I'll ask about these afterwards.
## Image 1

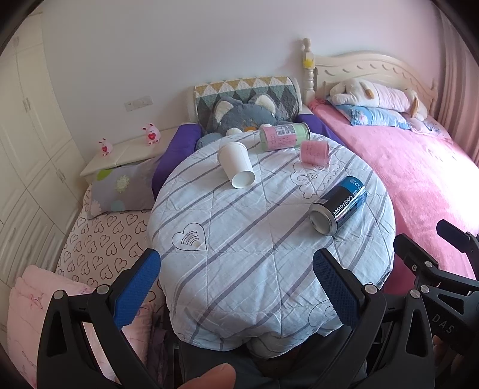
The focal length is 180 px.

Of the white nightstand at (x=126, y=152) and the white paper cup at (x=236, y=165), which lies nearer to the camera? The white paper cup sits closer.
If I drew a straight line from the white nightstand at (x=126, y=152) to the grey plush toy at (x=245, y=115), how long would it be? approx 97.0 centimetres
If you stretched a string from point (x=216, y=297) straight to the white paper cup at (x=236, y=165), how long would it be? Around 25.9 centimetres, point to point.
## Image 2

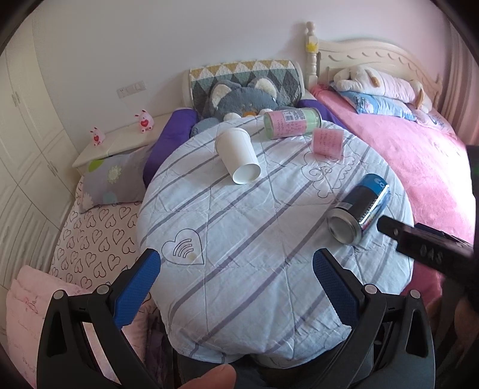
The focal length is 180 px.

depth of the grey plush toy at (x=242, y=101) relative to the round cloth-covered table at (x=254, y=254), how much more It's 63.9 centimetres deeper.
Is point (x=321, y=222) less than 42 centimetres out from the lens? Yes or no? Yes
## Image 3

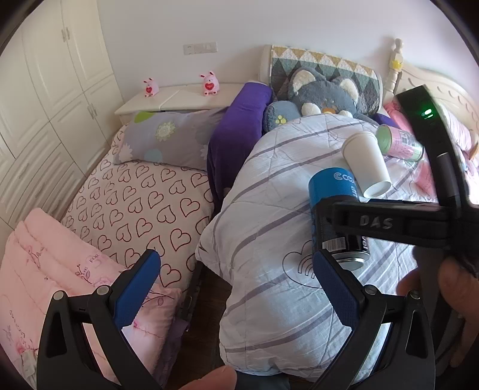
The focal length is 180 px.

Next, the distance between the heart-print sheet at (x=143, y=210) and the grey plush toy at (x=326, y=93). 103.7 centimetres
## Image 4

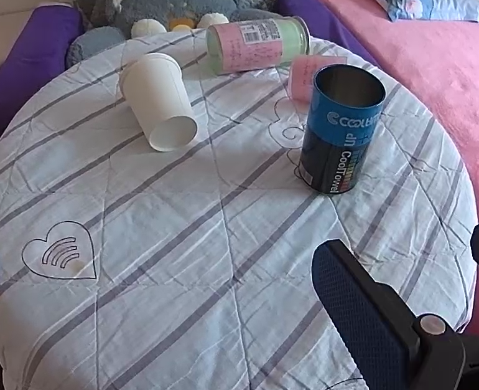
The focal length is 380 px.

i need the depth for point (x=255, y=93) Somewhere near 47.8 centimetres.
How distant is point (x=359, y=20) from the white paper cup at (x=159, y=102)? Straight line: 86.2 centimetres.
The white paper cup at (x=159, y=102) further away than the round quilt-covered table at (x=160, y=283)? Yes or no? Yes
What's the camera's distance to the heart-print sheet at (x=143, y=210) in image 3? It's about 77.5 centimetres away.
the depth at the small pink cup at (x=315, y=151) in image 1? Roughly 40.2 centimetres from the viewpoint.
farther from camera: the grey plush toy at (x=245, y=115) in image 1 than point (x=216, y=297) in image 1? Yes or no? Yes
